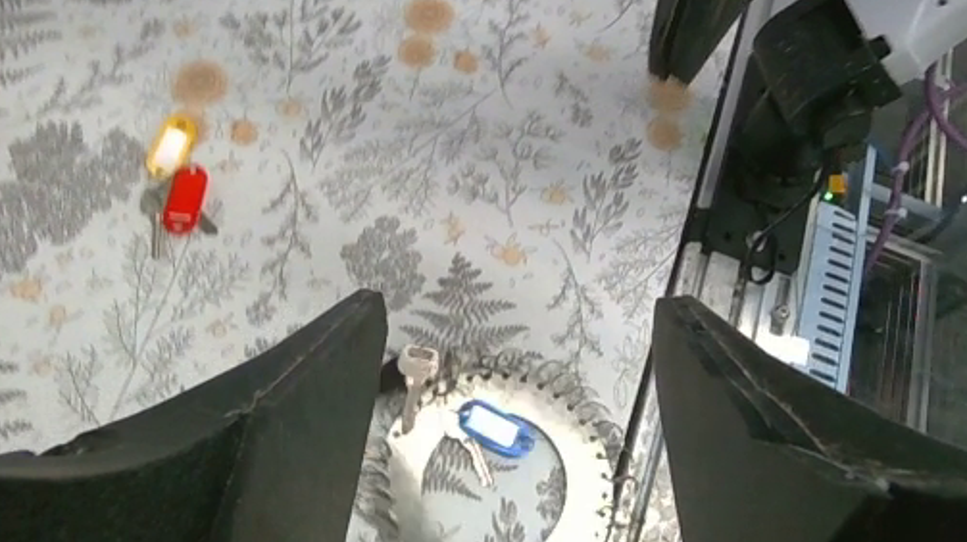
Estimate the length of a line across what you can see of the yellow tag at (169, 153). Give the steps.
Physical span ≈ 4.9 cm
Edge pixels: (156, 178), (189, 117)
Span in the image = √((189 - 156)² + (178 - 117)²) = 69 px
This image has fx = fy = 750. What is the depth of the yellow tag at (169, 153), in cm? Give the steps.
Distance from the camera = focal length · physical span / span in the image = 750 · 4.9 / 69 = 53.3 cm
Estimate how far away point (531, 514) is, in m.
0.44
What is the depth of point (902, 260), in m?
1.15
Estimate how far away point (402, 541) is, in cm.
42.2
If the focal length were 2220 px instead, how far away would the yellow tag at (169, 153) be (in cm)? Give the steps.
Distance from the camera = focal length · physical span / span in the image = 2220 · 4.9 / 69 = 157.7 cm
